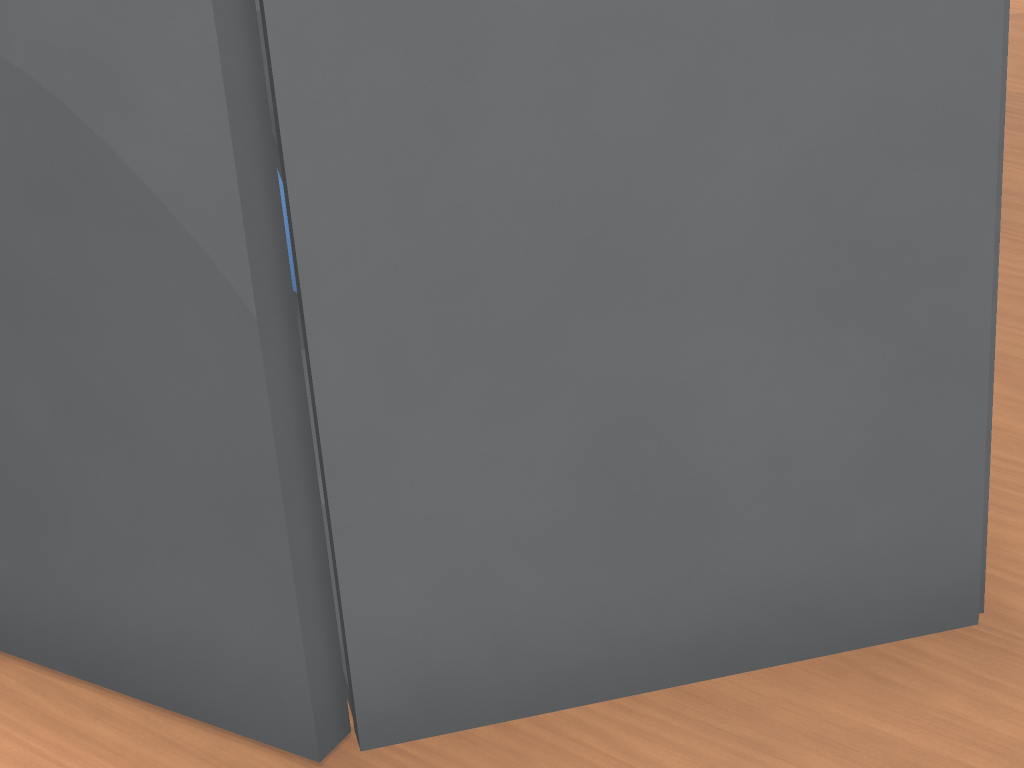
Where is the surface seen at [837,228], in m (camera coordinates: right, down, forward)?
(0.077, -0.037, 0.534)

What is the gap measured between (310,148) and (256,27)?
29 millimetres

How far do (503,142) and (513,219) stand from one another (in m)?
0.019

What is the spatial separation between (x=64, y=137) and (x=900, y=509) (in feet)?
0.756

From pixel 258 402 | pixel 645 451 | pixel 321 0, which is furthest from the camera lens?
pixel 645 451

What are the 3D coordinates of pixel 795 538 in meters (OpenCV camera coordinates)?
(0.072, 0.040, 0.574)

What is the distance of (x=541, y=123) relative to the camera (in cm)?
50.2

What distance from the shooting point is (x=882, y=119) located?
0.523 meters

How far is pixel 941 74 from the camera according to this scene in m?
0.521

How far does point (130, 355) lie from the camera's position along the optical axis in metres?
0.532

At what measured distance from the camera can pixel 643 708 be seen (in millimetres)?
581

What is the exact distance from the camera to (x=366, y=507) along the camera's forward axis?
0.539 meters

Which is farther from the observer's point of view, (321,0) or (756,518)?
(756,518)

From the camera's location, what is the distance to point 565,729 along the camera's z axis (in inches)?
22.66

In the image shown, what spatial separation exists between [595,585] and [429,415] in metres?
0.069

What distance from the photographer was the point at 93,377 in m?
0.542

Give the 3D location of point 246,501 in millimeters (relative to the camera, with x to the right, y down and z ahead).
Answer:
(-63, 28, 534)

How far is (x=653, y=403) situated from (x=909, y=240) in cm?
7.3

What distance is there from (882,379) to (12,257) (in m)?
0.214

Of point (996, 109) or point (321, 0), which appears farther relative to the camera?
point (996, 109)

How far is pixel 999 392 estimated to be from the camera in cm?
70.7

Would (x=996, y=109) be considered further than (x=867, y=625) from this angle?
No

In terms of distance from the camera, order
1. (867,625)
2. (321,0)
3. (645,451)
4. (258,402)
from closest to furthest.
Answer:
(321,0) < (258,402) < (645,451) < (867,625)
